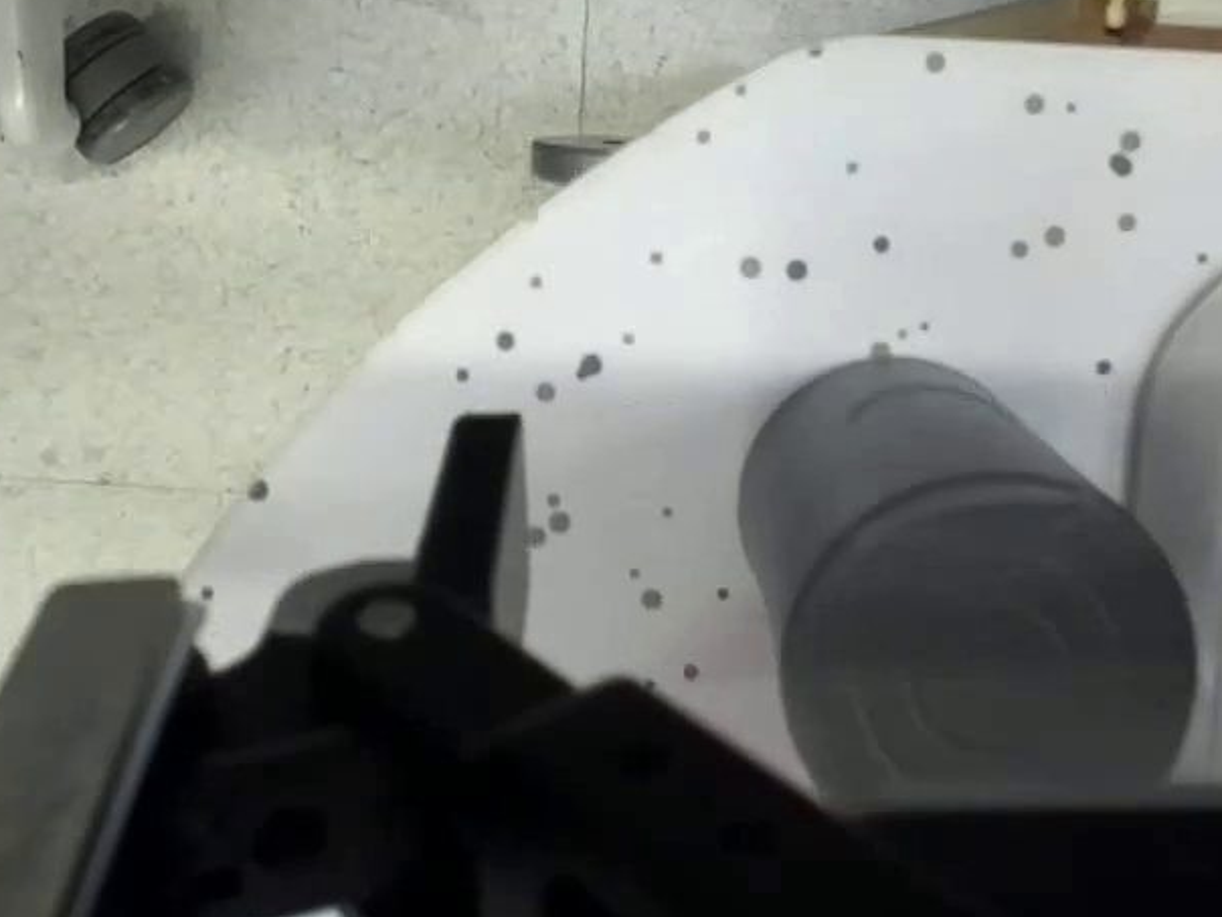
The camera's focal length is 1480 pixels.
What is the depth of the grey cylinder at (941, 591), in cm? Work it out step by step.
True span ≈ 3.8 cm
Opposite edges: (776, 633), (1151, 538)
Span in the image = √((1151 - 776)² + (633 - 538)²) = 387 px
Distance = focal length × true span / span in the image = 1480 × 3.8 / 387 = 14.5 cm
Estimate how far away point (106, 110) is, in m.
0.697
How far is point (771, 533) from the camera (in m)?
0.172
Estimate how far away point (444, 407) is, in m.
0.209
